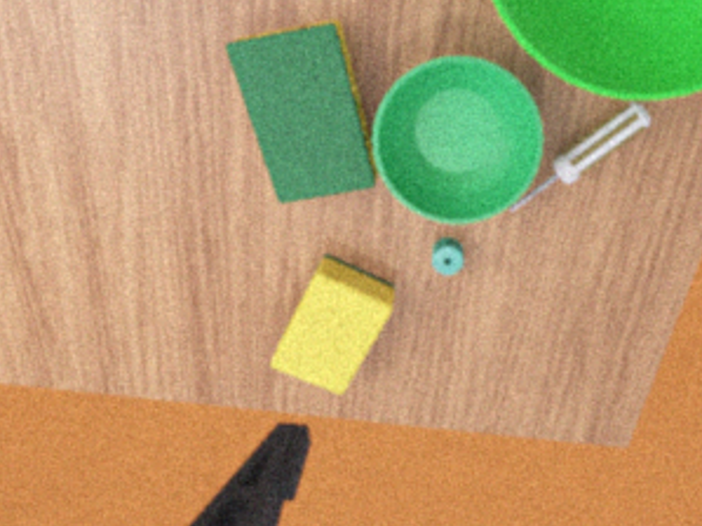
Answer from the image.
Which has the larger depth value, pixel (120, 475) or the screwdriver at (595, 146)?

pixel (120, 475)

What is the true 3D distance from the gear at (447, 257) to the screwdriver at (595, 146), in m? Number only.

0.122

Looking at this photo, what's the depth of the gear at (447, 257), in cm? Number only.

42.2

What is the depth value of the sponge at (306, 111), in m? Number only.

0.385

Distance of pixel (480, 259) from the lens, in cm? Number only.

43.9

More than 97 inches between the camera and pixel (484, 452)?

No.

